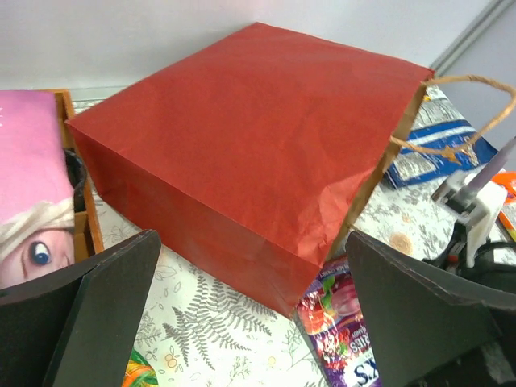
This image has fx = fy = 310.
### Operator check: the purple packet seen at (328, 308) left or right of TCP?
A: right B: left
A

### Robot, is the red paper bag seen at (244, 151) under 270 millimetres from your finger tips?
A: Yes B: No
A

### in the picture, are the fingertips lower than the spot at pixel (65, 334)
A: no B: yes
A

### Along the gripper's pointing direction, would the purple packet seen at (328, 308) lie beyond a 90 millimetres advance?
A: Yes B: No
B

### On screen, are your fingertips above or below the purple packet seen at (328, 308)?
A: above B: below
A

